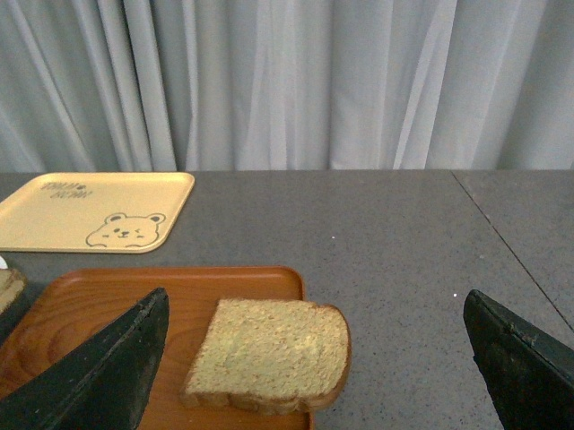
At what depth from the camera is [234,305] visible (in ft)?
1.258

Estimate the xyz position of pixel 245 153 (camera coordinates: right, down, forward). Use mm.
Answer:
(-80, -125, 680)

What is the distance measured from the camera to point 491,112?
0.631m

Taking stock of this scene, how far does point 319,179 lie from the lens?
0.671 meters

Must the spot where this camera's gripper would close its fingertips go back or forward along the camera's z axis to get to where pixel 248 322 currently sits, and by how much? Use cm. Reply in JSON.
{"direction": "forward", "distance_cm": 26.0}

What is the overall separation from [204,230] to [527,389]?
494 mm

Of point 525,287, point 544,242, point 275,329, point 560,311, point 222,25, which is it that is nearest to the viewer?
point 275,329

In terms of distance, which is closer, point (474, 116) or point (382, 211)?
point (382, 211)

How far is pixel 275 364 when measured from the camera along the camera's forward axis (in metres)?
0.317

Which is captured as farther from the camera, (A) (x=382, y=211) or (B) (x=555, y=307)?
(A) (x=382, y=211)

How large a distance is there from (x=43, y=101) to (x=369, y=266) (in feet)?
2.105

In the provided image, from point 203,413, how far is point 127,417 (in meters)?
0.262

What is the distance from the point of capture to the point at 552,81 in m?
0.592

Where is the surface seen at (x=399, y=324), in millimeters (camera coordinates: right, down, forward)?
(122, 115, 387)

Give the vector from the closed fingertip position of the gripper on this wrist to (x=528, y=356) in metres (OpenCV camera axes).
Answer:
(0.043, 0.007, -0.025)

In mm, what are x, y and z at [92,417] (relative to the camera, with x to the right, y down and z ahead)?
(-37, 38, 67)

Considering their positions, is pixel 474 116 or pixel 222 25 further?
pixel 474 116

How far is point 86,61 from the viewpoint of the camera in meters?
0.600

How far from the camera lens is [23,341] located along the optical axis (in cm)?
37.0

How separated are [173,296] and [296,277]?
148mm

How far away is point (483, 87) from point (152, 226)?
0.580m

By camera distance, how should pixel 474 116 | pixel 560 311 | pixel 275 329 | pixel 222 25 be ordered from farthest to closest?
pixel 474 116
pixel 222 25
pixel 560 311
pixel 275 329

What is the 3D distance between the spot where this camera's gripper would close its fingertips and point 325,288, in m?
0.341

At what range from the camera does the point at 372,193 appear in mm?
625

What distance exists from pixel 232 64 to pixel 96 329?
0.445m

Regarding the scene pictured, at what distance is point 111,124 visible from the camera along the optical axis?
646 millimetres

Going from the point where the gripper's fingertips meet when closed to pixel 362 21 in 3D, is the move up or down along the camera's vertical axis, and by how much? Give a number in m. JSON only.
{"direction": "up", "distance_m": 0.317}
